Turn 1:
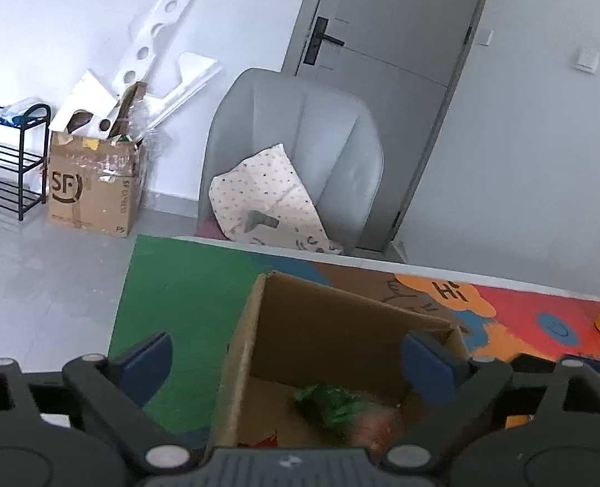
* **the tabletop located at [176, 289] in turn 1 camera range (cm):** 39.9
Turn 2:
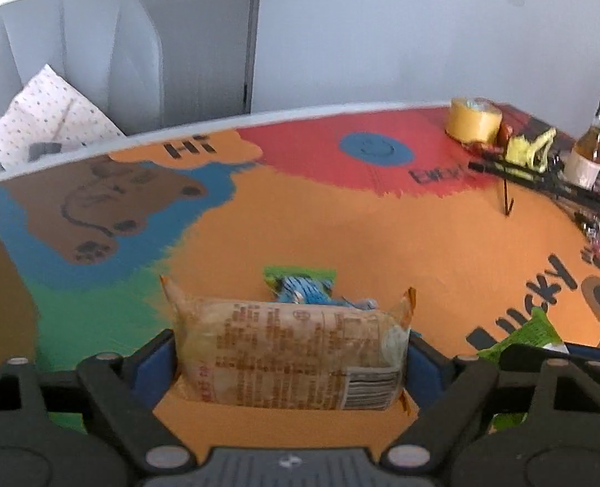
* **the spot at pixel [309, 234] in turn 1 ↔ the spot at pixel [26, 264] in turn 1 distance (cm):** 109.9
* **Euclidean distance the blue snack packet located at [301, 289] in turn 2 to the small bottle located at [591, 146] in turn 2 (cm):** 48.5
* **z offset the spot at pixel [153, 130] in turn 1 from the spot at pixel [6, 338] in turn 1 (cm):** 64.7
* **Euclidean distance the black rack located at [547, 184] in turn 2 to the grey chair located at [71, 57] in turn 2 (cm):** 100.7
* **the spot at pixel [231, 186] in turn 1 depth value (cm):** 97.6
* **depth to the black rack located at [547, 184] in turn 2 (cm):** 46.2
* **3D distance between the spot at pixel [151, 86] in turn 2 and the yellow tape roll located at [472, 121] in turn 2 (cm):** 70.3
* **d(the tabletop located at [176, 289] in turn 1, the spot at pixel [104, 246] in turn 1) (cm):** 137.7
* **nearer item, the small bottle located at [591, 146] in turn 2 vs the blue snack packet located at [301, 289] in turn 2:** blue snack packet
